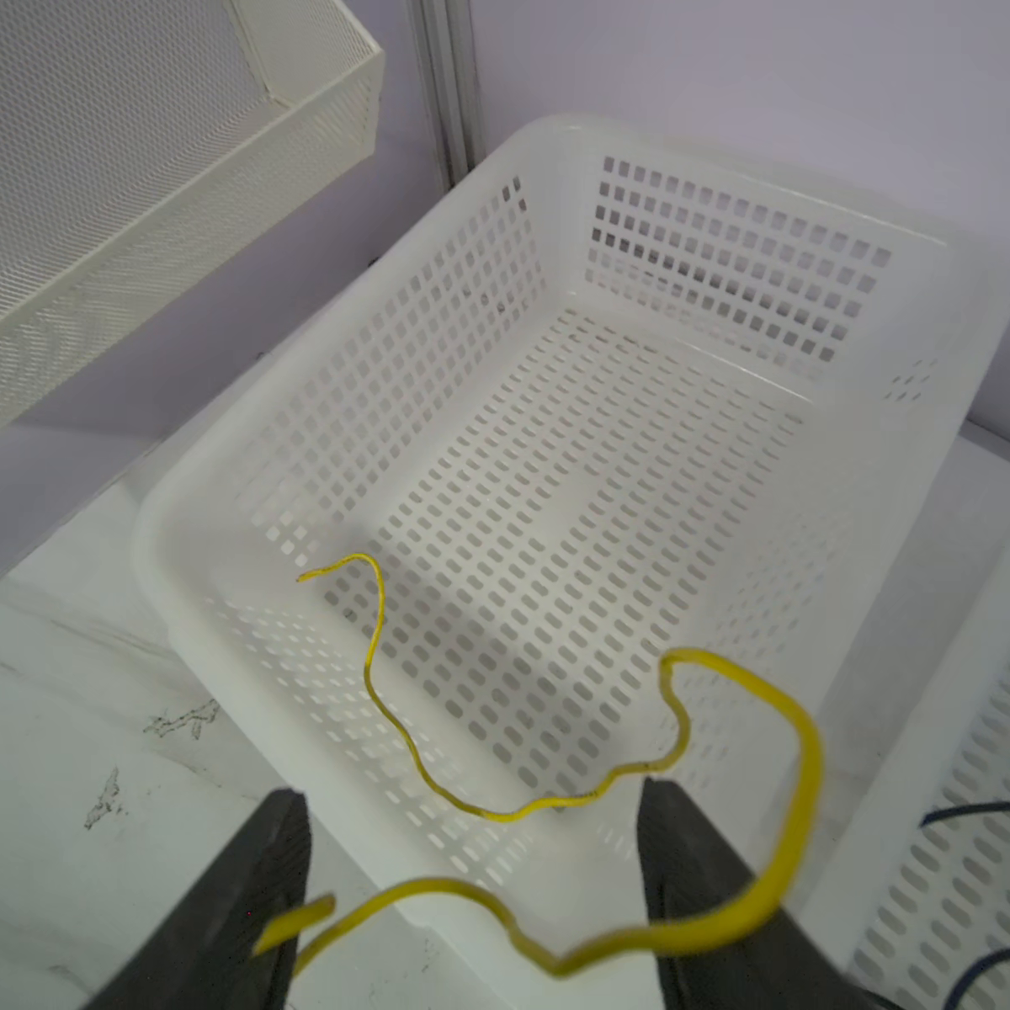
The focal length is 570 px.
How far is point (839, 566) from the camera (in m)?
0.201
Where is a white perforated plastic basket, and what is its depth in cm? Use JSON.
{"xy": [624, 401], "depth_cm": 36.2}
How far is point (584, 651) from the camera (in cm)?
29.6
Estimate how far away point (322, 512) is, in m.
0.329
